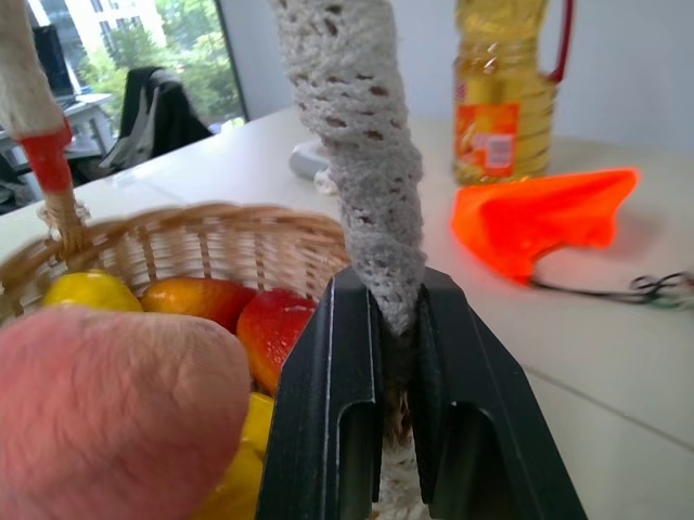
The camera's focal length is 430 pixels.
Q: How much farther off is pixel (126, 381) than the handle seen at (356, 151)?
(A) 41 millimetres (B) 21 millimetres
A: A
Q: Give the depth of pixel (368, 204) relative to the camera.
(A) 35 millimetres (B) 67 millimetres (C) 18 millimetres (D) 10 millimetres
A: B
Q: Give the depth of pixel (228, 216) relative to the camera.
(A) 253 millimetres (B) 361 millimetres (C) 731 millimetres (D) 514 millimetres
A: A
Q: Would pixel (306, 83) be farther from the viewpoint than pixel (209, 263)?
(A) Yes (B) No
A: B
Q: need distance the handle seen at (356, 151) to pixel (612, 300)
(A) 283 millimetres (B) 522 millimetres
A: A
Q: Pixel (213, 421) — depth?
(A) 267 millimetres (B) 114 millimetres (C) 174 millimetres
A: B
Q: Not the pixel distance, the real one: how far is pixel (228, 216) from pixel (306, 83)?
(A) 199 millimetres (B) 122 millimetres
A: A
